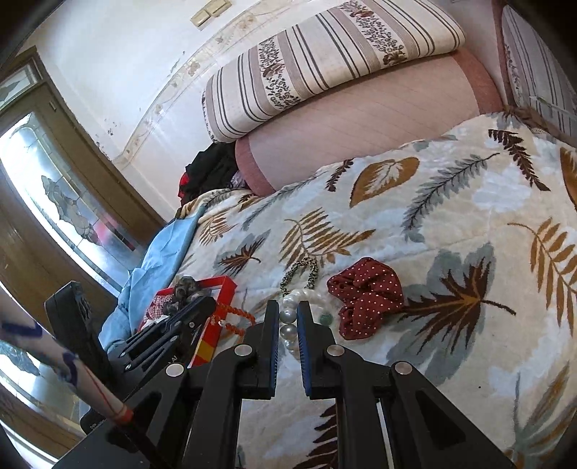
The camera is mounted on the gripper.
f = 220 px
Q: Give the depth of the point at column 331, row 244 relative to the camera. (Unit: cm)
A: 33 cm
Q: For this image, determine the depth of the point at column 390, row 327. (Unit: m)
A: 0.19 m
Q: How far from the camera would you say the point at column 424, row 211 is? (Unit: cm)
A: 26 cm
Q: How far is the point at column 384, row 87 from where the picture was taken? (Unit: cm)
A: 36 cm
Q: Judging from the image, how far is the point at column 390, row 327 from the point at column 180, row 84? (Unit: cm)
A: 109 cm
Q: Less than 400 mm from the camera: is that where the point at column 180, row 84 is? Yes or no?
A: no
